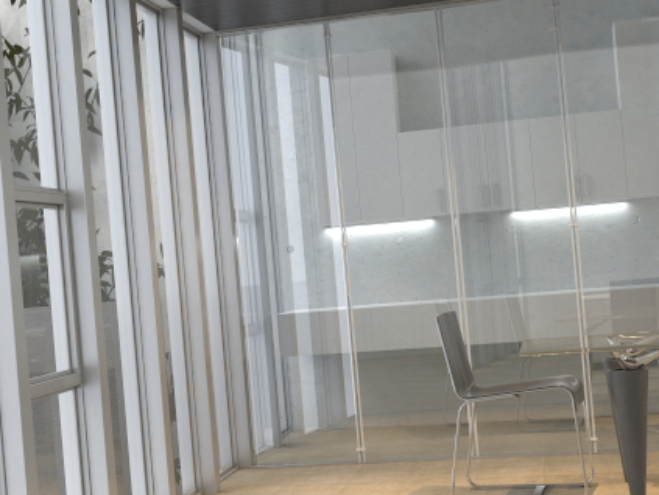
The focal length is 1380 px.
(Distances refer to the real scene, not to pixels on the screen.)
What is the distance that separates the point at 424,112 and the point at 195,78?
1.39 meters

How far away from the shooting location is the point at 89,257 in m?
5.80

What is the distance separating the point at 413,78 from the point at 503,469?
235cm

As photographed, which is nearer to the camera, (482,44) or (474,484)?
(474,484)

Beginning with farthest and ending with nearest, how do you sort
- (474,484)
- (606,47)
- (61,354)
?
(606,47), (474,484), (61,354)

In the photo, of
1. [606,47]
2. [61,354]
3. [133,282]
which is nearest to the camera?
[61,354]

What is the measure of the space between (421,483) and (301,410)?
1.18 metres

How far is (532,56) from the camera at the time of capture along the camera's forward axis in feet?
27.0

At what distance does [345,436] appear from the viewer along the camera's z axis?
839 centimetres

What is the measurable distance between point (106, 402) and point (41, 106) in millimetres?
1291

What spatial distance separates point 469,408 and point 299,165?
1770mm

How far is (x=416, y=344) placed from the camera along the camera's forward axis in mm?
8355

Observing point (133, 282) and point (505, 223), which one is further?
point (505, 223)

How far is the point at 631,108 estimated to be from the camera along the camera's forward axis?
8.16m

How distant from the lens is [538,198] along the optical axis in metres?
8.23

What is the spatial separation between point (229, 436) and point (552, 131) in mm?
2644

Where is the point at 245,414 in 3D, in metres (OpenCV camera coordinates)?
(-0.52, 1.03, 8.49)

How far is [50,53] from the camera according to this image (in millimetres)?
5811

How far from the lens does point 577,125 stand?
8.19m

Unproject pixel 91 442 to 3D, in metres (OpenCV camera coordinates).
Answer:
(-1.01, 0.83, 5.79)

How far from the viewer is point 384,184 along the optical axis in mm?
8368

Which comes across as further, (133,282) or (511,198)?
(511,198)

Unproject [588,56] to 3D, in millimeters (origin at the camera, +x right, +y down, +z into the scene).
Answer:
(1467, -1093, 8181)
